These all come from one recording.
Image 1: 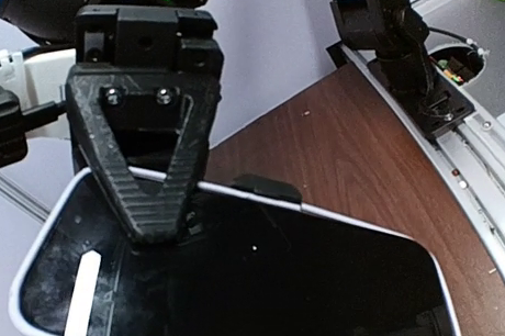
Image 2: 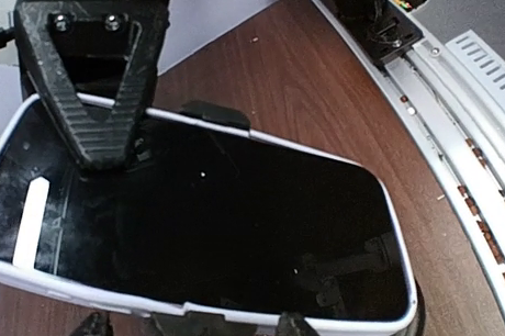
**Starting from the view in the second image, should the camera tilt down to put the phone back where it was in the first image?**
No.

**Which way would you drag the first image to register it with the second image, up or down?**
Up.

